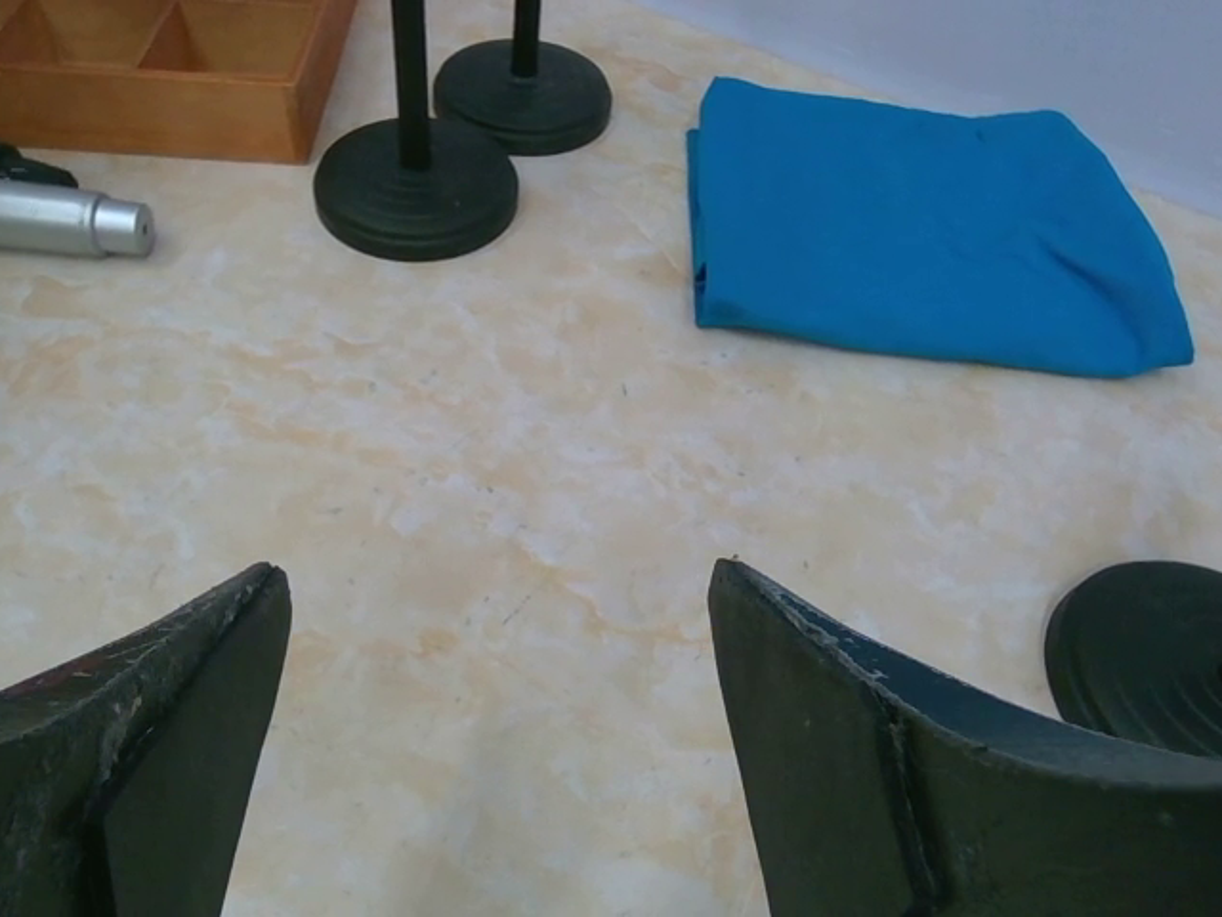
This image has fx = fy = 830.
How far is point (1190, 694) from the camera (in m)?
0.29
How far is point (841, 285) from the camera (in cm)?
40.8
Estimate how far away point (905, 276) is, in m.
0.41
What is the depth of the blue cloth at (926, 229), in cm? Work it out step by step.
Actual size: about 23.8 cm
Edges: (692, 206), (1165, 254)
Size in the image = sqrt((1165 - 692)^2 + (254 - 206)^2) = 475 px
Depth = focal length * actual size / size in the image = 830 * 23.8 / 475 = 41.6 cm
